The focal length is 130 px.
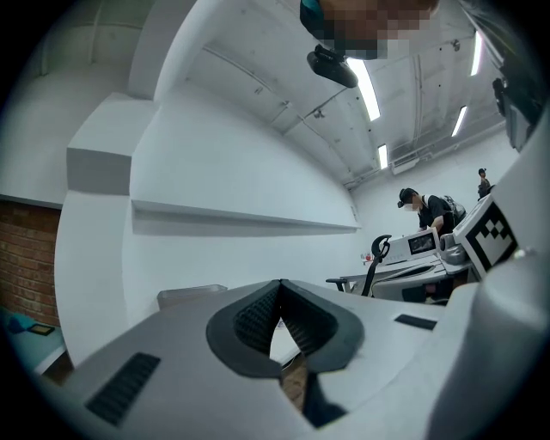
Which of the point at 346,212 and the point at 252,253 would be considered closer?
the point at 252,253

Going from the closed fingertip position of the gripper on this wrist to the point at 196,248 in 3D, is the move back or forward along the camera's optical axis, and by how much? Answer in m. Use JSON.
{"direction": "forward", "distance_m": 0.677}

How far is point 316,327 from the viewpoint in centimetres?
6.4

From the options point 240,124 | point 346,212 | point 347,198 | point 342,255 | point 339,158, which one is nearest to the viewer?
point 240,124

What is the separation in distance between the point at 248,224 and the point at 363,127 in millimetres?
3125

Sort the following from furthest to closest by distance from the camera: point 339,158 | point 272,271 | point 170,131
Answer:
point 339,158 > point 272,271 > point 170,131

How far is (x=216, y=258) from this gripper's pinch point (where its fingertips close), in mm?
906

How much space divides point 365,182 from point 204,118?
16.858 feet

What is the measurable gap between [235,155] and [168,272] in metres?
1.070

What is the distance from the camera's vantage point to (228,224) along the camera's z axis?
1019 mm

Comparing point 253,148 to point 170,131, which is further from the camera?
point 253,148

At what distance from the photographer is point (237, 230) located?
3.483ft

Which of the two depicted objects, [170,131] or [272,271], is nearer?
[170,131]

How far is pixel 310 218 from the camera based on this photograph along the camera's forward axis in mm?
1673

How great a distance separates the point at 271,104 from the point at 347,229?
126.32 inches

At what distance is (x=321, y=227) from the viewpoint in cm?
217.1

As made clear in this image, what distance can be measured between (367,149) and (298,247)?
3.324m

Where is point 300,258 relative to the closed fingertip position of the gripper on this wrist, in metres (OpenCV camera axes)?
(0.273, 0.421, 1.405)

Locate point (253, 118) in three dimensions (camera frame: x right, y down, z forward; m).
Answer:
(-0.329, -1.441, 1.565)

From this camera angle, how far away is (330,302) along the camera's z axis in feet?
0.227

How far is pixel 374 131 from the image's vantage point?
88.75 inches

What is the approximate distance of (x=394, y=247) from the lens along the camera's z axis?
1057 millimetres

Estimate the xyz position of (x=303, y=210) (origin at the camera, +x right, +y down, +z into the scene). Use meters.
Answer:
(0.339, -0.113, 1.620)

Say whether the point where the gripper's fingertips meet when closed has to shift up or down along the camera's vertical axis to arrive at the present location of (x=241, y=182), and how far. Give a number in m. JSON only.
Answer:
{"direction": "up", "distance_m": 0.359}

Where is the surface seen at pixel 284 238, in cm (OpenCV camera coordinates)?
(8.8, 21.9, 143.9)

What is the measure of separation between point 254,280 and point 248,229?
45.0 centimetres

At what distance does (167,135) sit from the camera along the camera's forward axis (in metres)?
0.672
